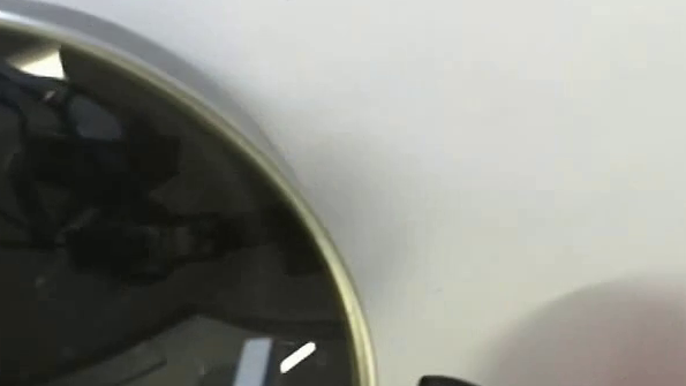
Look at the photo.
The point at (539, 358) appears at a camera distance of 39.7 cm.
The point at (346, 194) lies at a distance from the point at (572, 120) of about 10.1 cm.
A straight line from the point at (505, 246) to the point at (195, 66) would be 15.4 cm long.
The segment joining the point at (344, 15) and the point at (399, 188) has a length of 7.4 cm.
